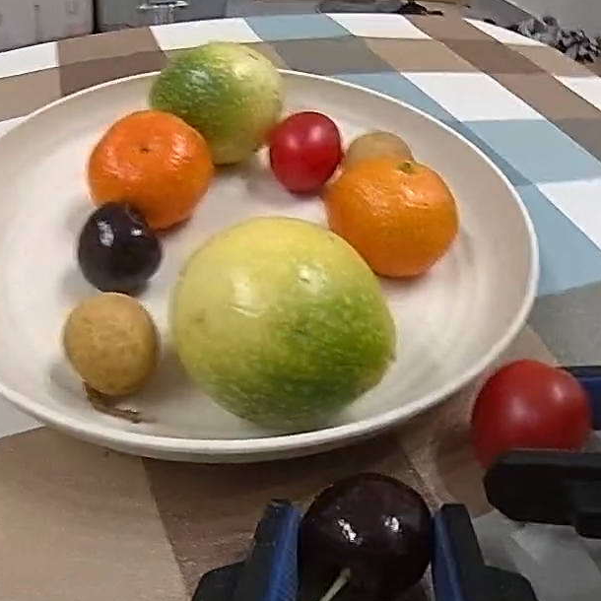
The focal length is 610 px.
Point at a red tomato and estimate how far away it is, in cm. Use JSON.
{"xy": [531, 405], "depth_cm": 13.8}
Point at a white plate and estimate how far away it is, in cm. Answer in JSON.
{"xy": [0, 280], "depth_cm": 17.9}
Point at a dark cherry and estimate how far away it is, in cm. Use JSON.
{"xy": [121, 253], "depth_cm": 17.3}
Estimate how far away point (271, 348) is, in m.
0.129
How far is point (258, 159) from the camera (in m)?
0.249
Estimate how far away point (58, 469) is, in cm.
14.7
